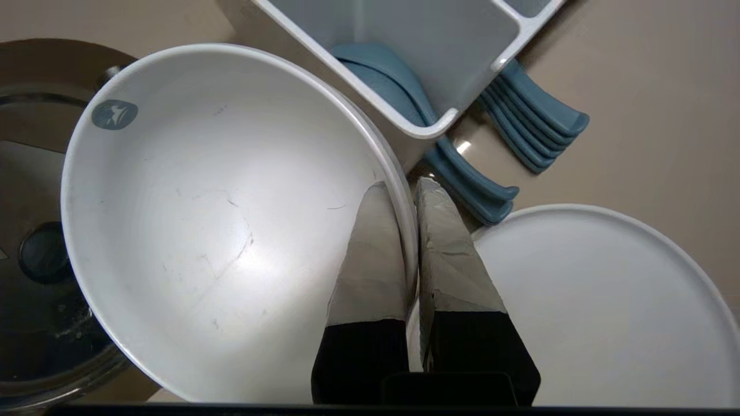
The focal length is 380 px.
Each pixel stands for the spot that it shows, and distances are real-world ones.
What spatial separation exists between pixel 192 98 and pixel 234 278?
0.261ft

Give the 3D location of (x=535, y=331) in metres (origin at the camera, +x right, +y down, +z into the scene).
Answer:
(0.117, 0.085, 0.266)

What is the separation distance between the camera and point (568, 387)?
0.853 feet

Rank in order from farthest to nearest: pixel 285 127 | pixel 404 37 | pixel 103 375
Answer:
pixel 103 375, pixel 404 37, pixel 285 127

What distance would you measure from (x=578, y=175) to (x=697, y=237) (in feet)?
0.331

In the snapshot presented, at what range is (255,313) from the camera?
17.1 cm

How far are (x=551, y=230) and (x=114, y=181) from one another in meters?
0.268

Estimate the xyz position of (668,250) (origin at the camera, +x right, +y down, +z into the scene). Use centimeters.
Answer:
(21.5, 2.8, 26.9)

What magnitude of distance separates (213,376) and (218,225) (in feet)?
0.213

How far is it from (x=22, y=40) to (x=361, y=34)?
283mm

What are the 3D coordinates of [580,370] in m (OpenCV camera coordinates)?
(0.148, 0.111, 0.262)

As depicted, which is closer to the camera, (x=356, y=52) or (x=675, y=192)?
(x=356, y=52)

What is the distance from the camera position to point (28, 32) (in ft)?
0.989

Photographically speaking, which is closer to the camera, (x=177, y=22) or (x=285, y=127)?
(x=285, y=127)

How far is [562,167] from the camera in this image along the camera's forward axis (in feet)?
0.950

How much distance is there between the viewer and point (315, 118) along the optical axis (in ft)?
0.485

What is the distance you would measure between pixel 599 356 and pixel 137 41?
42.8 centimetres

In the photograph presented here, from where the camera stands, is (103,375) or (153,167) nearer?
(153,167)

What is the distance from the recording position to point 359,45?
217 millimetres

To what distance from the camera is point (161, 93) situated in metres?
0.145

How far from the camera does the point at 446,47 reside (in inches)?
7.30

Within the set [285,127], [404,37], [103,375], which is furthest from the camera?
[103,375]

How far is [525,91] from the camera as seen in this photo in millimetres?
240
